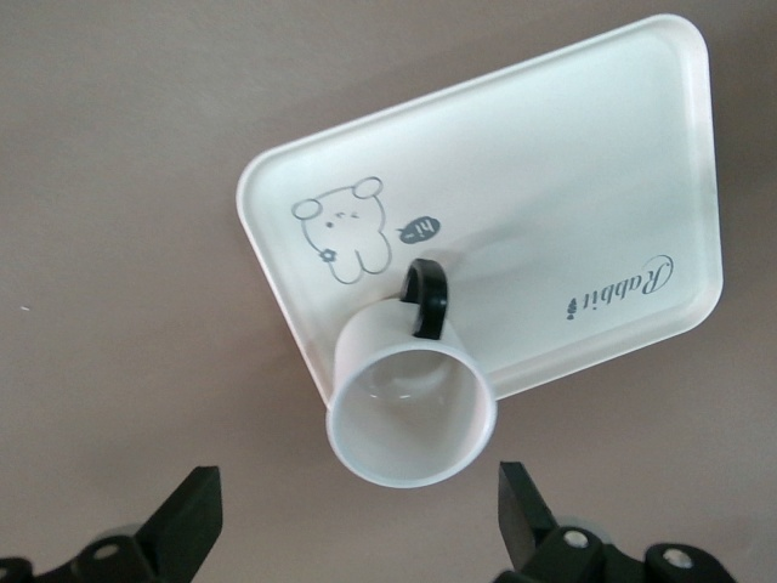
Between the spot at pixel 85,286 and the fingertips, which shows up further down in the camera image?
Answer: the fingertips
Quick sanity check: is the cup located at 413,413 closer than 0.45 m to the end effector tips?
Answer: yes
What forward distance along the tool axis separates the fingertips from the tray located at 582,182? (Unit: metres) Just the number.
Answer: 0.160
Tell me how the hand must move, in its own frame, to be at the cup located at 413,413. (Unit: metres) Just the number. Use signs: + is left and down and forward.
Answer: (-0.025, 0.039, 0.178)
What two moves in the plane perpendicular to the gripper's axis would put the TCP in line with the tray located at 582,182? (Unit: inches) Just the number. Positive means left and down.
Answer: (-5.4, -4.9)
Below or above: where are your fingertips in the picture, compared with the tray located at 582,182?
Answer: below
